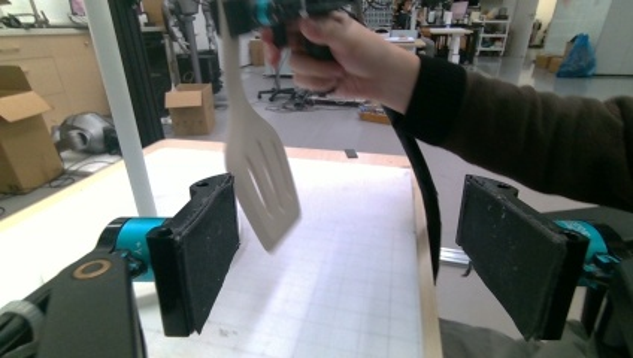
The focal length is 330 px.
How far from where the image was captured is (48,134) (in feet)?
6.25

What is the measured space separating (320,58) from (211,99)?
2790mm

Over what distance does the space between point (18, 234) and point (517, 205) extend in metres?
0.53

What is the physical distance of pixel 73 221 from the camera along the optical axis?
0.42 m

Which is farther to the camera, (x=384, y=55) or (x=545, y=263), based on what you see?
(x=384, y=55)

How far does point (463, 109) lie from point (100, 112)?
3.31m

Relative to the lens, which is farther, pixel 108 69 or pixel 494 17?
pixel 494 17

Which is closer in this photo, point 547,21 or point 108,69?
point 108,69

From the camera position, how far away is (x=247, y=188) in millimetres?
219

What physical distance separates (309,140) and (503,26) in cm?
427.5

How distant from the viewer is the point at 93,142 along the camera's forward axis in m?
2.17

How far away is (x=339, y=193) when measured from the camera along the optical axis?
19.35 inches

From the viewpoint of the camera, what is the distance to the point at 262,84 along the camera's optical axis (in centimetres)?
443.3

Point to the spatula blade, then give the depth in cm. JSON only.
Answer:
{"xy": [257, 179], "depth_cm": 22.9}

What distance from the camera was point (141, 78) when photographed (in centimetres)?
130.5

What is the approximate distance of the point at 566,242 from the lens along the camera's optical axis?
6.3 cm

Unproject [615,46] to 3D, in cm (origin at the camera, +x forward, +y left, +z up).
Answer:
(432.6, -401.2, 177.4)

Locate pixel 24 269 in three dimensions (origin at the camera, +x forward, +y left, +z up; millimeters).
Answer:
(343, 311, -96)
